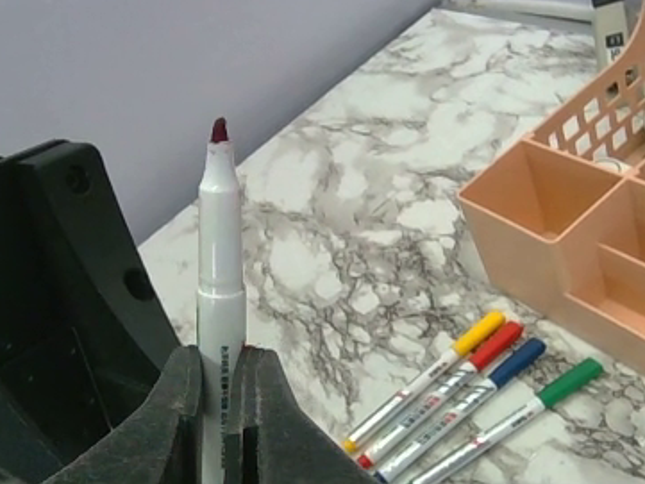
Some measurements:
1. Which is nearest the camera out of the whitish-grey pen seen at (x=220, y=252) and the spot at (x=295, y=322)?
the whitish-grey pen seen at (x=220, y=252)
2. What's the camera's distance to the spot at (x=513, y=208)?
approx. 49.7 centimetres
3. What's the depth of the spot at (x=95, y=213) in this frame?
approx. 18.6 centimetres
4. Pick the nearer of the spot at (x=234, y=363) and the spot at (x=538, y=447).
the spot at (x=234, y=363)
5. How far from the camera would you say the spot at (x=429, y=218) is?
approx. 60.2 centimetres
6. Find the depth of the spot at (x=333, y=324).
approx. 56.0 centimetres
7. how far away is the whitish-grey pen seen at (x=220, y=252) from the spot at (x=333, y=324)
approx. 43.5 centimetres
8. What is the distance between the spot at (x=429, y=218) and the spot at (x=95, y=213), measured point to point?
approx. 44.2 centimetres
